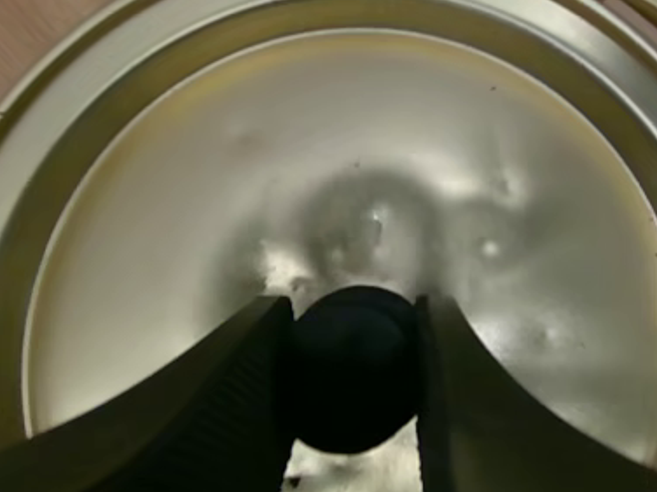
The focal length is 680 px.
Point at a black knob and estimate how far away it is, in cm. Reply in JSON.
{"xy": [357, 367], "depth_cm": 11.2}
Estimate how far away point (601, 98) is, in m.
0.143
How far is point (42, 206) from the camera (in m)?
0.136
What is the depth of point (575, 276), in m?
0.144
